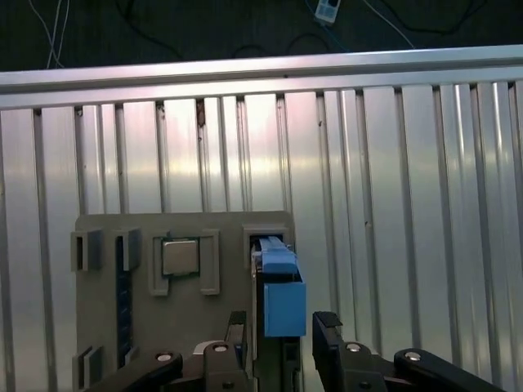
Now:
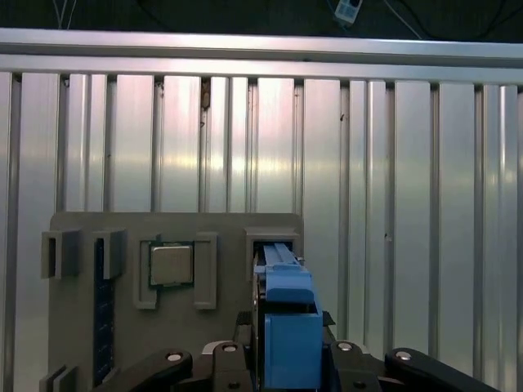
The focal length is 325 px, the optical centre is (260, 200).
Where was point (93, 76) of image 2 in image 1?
[103, 105]
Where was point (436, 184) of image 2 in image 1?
[406, 175]
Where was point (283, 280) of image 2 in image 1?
[274, 258]
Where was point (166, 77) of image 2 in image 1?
[165, 101]
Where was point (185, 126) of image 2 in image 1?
[186, 142]
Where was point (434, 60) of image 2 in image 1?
[396, 67]
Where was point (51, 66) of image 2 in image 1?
[66, 100]
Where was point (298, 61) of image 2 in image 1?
[278, 77]
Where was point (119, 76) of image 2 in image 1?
[125, 104]
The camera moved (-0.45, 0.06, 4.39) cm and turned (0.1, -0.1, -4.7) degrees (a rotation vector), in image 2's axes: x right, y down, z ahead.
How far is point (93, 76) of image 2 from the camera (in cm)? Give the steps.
Same point in image 1: (103, 105)
Lens distortion: small
Without the rotation = (103, 105) rotated by (-0.1, 0.1, 4.7) degrees = (112, 93)
Shift in x = 112 - 93 = 19 px
Pixels from centre = 112 - 260 = -148 px
Depth = (focal length * move right - pixels from centre * move ahead) / shift = (325 * (-0.45) - (-148) * 4.39) / 19 = (-146.25 - (-649.72)) / 19 = 503.47 / 19 = 26.5 cm
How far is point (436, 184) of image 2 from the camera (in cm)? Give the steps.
Same point in image 1: (406, 175)
Lens distortion: small
Without the rotation = (406, 175) rotated by (-0.1, 0.1, 4.7) degrees = (408, 188)
Shift in x = 408 - 436 = -28 px
Pixels from centre = 408 - 260 = 148 px
Depth = (focal length * move right - pixels from centre * move ahead) / shift = (325 * (-0.45) - 148 * 4.39) / (-28) = (-146.25 - 649.72) / (-28) = -795.97 / (-28) = 28.4 cm
